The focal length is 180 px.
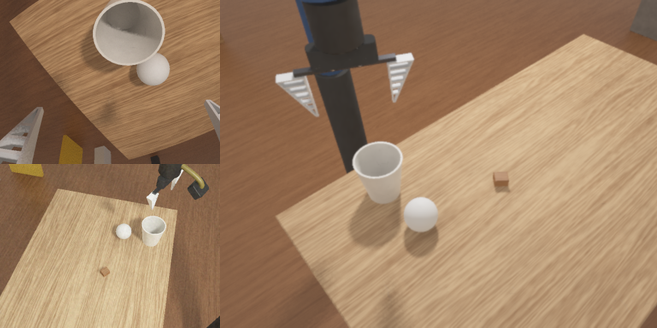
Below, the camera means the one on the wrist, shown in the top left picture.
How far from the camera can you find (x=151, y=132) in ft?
1.51

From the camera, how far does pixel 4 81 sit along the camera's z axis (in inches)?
51.72

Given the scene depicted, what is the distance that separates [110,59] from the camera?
217 millimetres

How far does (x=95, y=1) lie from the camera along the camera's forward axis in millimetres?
253

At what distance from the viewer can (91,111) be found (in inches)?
15.76

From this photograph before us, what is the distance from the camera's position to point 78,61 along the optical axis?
319mm

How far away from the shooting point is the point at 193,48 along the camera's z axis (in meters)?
0.31

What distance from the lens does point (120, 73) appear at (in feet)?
1.11

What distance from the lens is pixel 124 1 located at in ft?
0.57
